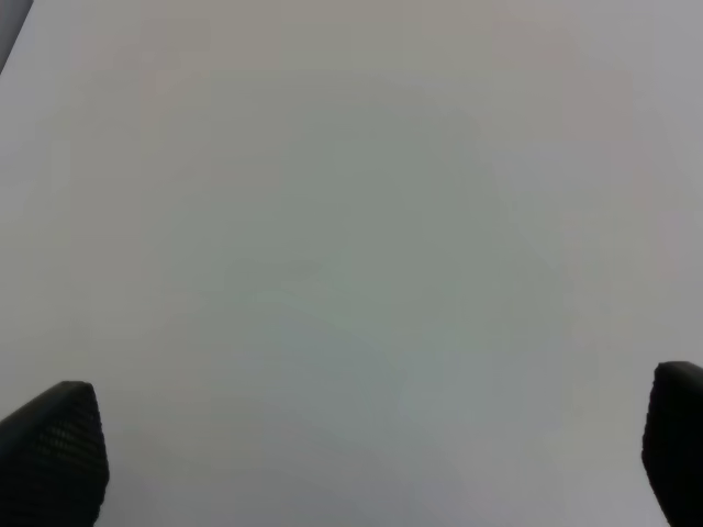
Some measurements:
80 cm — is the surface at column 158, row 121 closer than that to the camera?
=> yes
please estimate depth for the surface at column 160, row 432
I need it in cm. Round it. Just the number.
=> 36
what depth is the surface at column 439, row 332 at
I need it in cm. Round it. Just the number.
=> 40
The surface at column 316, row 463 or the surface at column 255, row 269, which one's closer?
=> surface at column 316, row 463
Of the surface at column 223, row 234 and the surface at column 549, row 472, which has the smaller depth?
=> surface at column 549, row 472
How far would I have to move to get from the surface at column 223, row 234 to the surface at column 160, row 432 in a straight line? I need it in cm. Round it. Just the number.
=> 13
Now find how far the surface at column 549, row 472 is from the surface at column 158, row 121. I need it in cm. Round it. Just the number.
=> 34
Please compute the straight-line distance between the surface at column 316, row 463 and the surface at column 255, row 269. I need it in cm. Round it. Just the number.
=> 13
